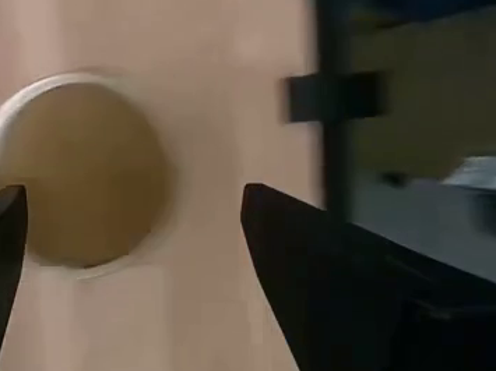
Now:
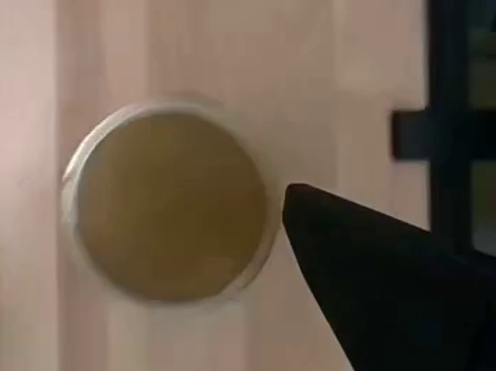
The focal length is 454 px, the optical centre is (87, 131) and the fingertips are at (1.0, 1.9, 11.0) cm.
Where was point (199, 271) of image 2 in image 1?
[114, 234]
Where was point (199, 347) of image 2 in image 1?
[119, 304]
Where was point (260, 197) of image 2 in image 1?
[162, 161]
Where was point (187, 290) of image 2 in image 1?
[105, 252]
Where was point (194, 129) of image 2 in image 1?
[102, 99]
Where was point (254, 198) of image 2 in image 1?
[157, 163]
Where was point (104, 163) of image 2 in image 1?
[18, 137]
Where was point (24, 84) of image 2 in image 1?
out of view
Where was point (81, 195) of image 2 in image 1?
out of view
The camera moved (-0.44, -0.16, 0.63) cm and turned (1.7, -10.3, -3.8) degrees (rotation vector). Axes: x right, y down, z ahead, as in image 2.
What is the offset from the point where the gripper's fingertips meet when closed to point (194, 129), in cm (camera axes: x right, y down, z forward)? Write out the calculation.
In image 1: (102, 99)
Lens distortion: too large to triangulate
Depth ~ 11.6 cm
Right of the camera = (x - centre x) * depth / focal length = (194 - 87) * 11.6 / 454 = 2.7 cm
Down from the camera = (y - centre y) * depth / focal length = (129 - 131) * 11.6 / 454 = -0.1 cm
Offset = (right, down, depth) - fingertips = (2.7, -0.1, 11.6) - (1.0, 1.9, 11.0) = (1.7, -2.0, 0.6) cm
Would the fingertips close on that exact spot? maybe
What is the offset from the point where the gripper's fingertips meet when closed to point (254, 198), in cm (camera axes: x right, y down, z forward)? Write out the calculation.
In image 1: (157, 163)
Lens distortion: too large to triangulate
Depth ~ 11.5 cm
Right of the camera = (x - centre x) * depth / focal length = (254 - 87) * 11.5 / 454 = 4.2 cm
Down from the camera = (y - centre y) * depth / focal length = (198 - 131) * 11.5 / 454 = 1.7 cm
Offset = (right, down, depth) - fingertips = (4.2, 1.7, 11.5) - (1.0, 1.9, 11.0) = (3.2, -0.2, 0.5) cm
Would the fingertips close on that exact spot? maybe
